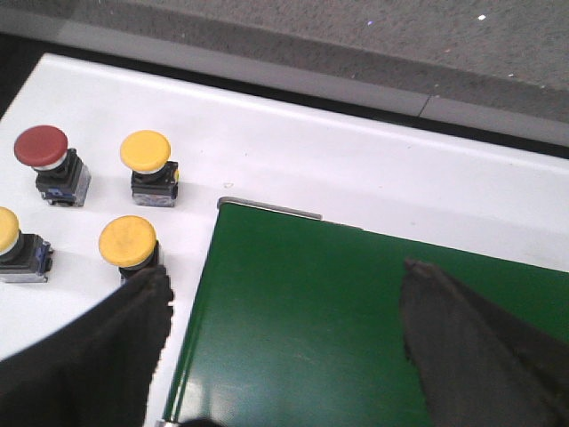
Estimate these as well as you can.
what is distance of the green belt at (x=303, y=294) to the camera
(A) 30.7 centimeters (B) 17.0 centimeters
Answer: (A)
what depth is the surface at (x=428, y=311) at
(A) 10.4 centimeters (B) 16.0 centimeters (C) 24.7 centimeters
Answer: (A)
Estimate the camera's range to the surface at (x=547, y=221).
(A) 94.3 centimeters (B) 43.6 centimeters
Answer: (B)
